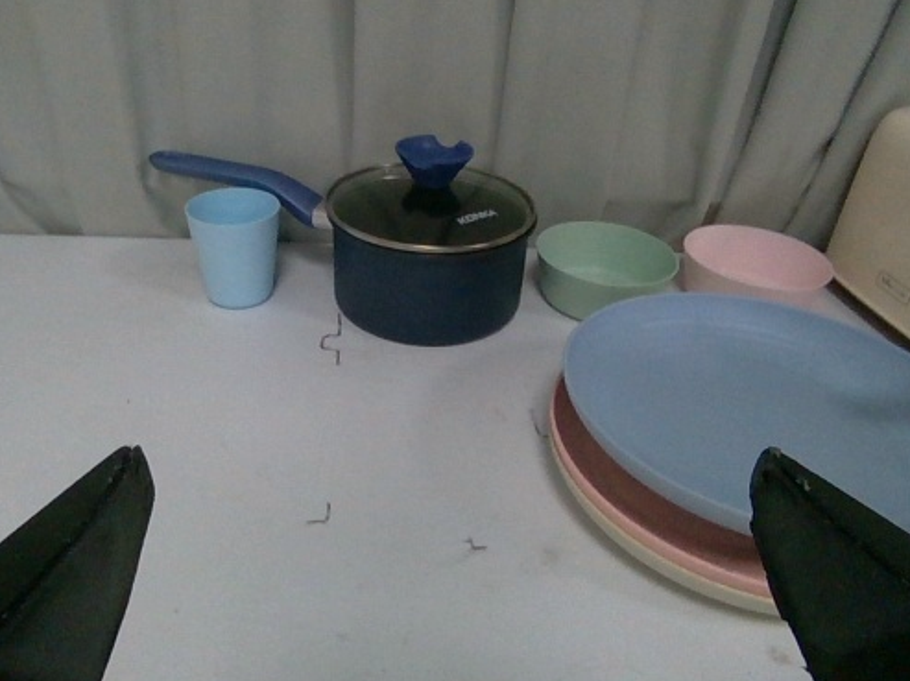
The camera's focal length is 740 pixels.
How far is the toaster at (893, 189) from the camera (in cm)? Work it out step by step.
Physical size: about 18.3 cm
Edge pixels: (893, 111), (893, 329)
Size in pixels = 329 - 111 = 218 px
Distance from the camera = focal length * physical size / size in pixels = 740 * 18.3 / 218 = 62.1 cm
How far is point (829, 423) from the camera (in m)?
0.46
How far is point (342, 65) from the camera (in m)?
0.62
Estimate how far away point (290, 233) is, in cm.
71.9
